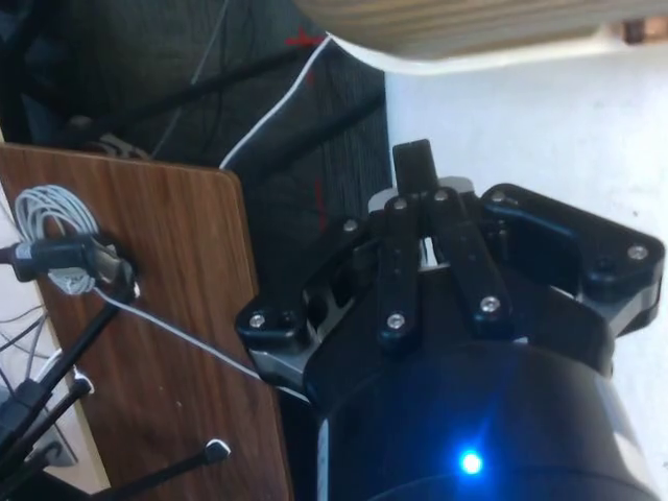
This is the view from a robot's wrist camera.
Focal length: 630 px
When the surface at [254, 481] and the surface at [297, 43] are compared by distance to the camera, the closer is the surface at [254, 481].
The z-distance from the camera to the surface at [505, 204] is 180 mm.
In camera coordinates, the surface at [206, 143] has a depth of 1643 mm.
In this photo, of the surface at [97, 377] and the surface at [308, 186], the more distant one is the surface at [308, 186].
